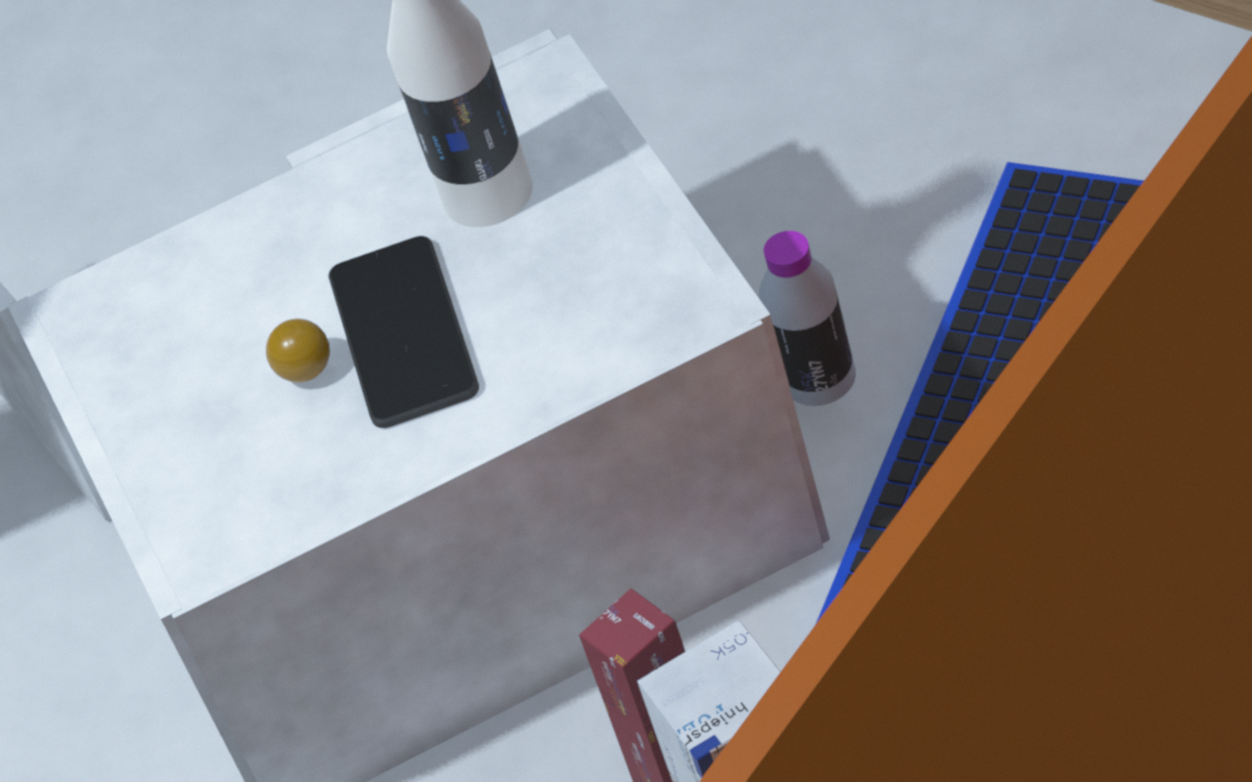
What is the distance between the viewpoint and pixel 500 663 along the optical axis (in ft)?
7.368

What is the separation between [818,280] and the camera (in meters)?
2.318

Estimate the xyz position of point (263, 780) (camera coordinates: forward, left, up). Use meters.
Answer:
(2.221, 0.228, -0.245)

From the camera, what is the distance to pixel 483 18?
270.8cm

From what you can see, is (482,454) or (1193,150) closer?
(1193,150)

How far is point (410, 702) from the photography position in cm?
223.3

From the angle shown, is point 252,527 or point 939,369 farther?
point 939,369

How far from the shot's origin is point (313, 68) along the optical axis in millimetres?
2711

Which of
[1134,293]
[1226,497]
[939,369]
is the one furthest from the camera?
[939,369]

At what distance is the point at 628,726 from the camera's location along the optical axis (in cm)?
212.9

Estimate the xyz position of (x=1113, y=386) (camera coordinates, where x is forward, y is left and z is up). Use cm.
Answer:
(185.8, -25.7, 0.2)

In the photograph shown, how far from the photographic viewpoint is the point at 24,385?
2.396 metres

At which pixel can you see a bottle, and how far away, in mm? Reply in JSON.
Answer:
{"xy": [806, 321], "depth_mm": 2324}

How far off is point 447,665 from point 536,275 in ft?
0.828

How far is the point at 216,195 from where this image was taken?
8.673 ft

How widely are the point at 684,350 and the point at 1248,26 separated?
1.812m

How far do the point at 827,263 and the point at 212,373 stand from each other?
19.06 inches

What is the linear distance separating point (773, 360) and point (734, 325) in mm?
43
